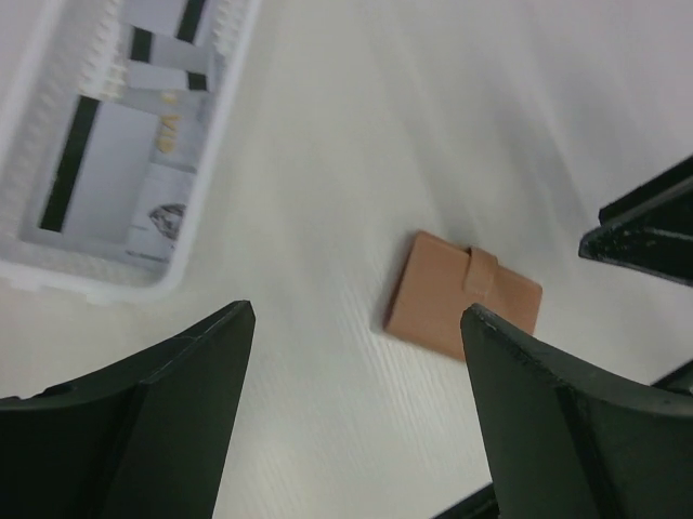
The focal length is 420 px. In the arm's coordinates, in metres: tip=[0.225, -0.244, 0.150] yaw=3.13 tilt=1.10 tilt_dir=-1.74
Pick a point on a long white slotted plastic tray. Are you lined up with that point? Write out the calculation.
Long white slotted plastic tray: pixel (70, 58)
Where the gripper would land if lowered straight down: (296, 330)
Error right in the image: about -0.143 m
Error up in the image: about 0.156 m
Image right, in the arm's axes = (cos(yaw), sin(yaw)) = (cos(3.13), sin(3.13)) = (-1.000, 0.012)
Image up, in the arm's axes = (-sin(yaw), cos(yaw)) = (-0.012, -1.000)
Move = error right * image right + error up * image up = -0.143 * (-1.000, 0.012) + 0.156 * (-0.012, -1.000) = (0.141, -0.158) m
New position = tip + move = (0.225, -0.244) + (0.141, -0.158) = (0.366, -0.402) m
Length of the move = sqrt(0.141^2 + (-0.158)^2) = 0.212 m
Lined up (within 0.02 m)? 0.212 >= 0.02, so no
